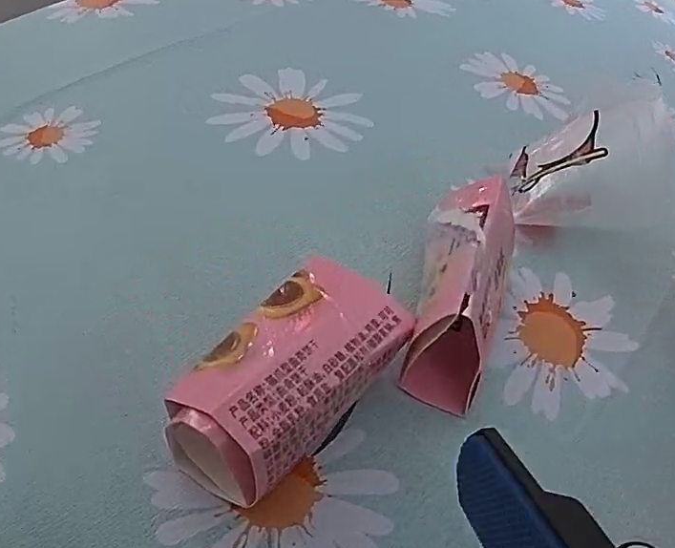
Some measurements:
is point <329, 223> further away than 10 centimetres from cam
yes

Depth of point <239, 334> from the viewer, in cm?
~13.9 centimetres

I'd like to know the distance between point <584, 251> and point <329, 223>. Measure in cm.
~10.3 centimetres

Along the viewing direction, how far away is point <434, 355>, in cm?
~16.3 centimetres

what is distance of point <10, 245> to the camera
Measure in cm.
~17.3 centimetres

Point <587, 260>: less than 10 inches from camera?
yes

